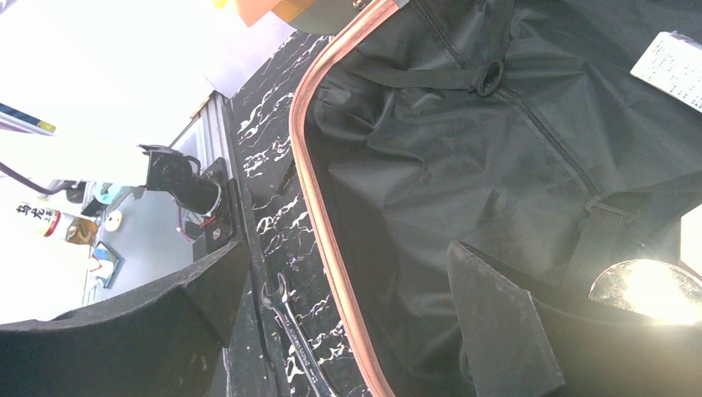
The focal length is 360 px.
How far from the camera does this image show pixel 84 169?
489 millimetres

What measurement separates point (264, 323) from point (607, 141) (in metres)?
0.437

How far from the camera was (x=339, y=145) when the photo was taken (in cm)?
44.3

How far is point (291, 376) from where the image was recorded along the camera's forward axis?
0.424m

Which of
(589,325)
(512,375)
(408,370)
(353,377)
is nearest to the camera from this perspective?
(589,325)

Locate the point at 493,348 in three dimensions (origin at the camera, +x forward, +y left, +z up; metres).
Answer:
(0.101, -0.040, -0.041)

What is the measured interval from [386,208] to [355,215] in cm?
3.4

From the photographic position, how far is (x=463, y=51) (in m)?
0.418

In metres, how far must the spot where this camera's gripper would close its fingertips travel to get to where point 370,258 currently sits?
0.203

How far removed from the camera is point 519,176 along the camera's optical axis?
12.48 inches

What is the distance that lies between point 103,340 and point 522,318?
0.283 ft

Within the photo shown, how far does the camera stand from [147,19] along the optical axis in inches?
27.14

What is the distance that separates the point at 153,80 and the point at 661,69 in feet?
2.810

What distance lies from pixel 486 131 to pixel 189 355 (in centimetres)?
32.9

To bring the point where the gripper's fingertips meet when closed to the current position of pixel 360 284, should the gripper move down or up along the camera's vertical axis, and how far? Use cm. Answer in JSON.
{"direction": "down", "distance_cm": 5.1}

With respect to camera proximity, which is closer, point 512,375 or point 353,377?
point 512,375

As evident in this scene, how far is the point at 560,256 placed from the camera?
0.912 ft

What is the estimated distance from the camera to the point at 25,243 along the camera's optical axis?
0.884 metres

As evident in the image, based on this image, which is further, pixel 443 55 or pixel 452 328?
pixel 443 55

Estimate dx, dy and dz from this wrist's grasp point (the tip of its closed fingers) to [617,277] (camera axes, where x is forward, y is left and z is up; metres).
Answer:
(0.058, -0.157, -0.025)

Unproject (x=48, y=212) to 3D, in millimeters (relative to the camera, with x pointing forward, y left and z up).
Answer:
(950, 812, -29)

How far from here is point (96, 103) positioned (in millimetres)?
775

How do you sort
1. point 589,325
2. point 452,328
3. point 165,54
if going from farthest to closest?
point 165,54
point 452,328
point 589,325

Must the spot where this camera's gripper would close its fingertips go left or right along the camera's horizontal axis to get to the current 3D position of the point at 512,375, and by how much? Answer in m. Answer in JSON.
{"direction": "right", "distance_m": 0.042}

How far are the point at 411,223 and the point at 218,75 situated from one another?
2.160ft

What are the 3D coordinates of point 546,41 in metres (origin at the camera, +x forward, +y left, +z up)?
(0.348, -0.191, 0.157)

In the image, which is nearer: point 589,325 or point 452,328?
point 589,325
